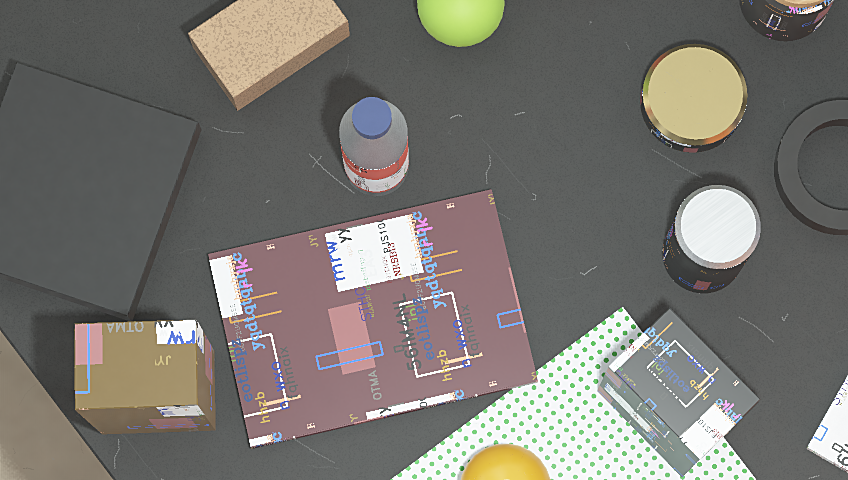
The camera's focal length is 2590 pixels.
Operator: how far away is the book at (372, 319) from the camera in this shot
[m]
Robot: 2.09 meters
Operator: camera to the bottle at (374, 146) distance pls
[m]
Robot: 1.98 meters
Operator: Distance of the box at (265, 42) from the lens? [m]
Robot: 2.10 meters
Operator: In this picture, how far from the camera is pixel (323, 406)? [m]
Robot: 2.08 meters
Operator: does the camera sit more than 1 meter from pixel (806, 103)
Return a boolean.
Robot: true
